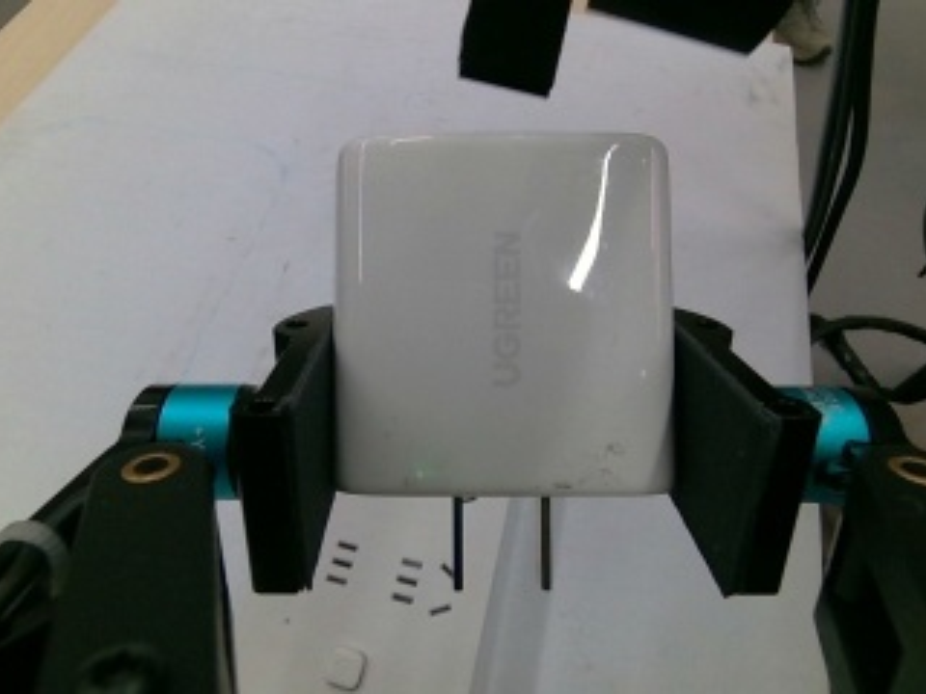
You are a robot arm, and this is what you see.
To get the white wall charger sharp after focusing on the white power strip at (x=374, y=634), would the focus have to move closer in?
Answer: yes
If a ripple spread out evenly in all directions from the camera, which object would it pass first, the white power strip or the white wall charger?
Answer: the white wall charger
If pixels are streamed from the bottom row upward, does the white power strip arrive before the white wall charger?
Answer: yes
